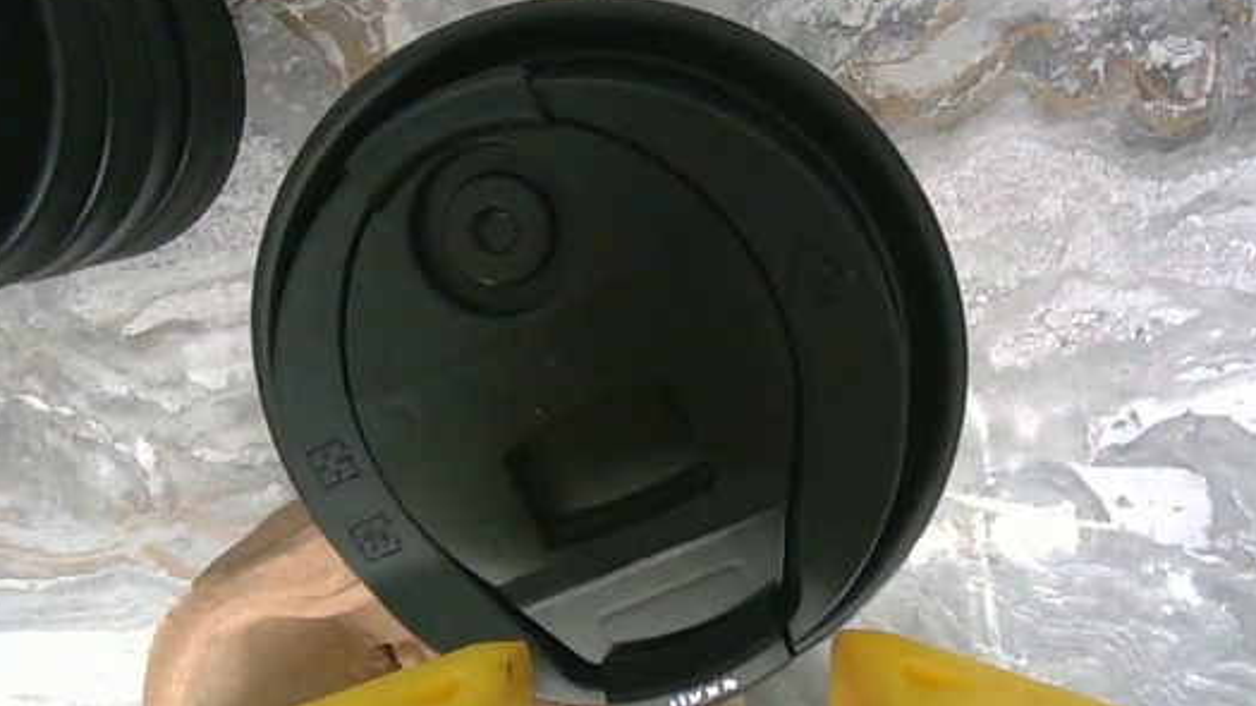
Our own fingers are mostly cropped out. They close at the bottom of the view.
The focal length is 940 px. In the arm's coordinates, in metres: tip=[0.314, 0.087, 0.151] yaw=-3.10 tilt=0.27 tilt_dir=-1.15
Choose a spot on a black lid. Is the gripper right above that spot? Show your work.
Black lid: at (611, 355)
Where the gripper would land: (696, 605)
Gap right in the image ≈ -0.008 m
Gap up in the image ≈ 0.031 m
Image right, in the arm's axes = (cos(yaw), sin(yaw)) = (cos(-3.10), sin(-3.10)) = (-0.999, -0.042)
Image up, in the arm's axes = (-sin(yaw), cos(yaw)) = (0.042, -0.999)
Move = gap right · image right + gap up · image up = -0.008 · (-0.999, -0.042) + 0.031 · (0.042, -0.999) = (0.009, -0.031) m
New position = tip + move = (0.314, 0.087) + (0.009, -0.031) = (0.323, 0.056) m
Distance to move = √(0.009² + (-0.031)²) = 0.032 m
Lined up (within 0.02 m)? 0.032 ≥ 0.02, so no
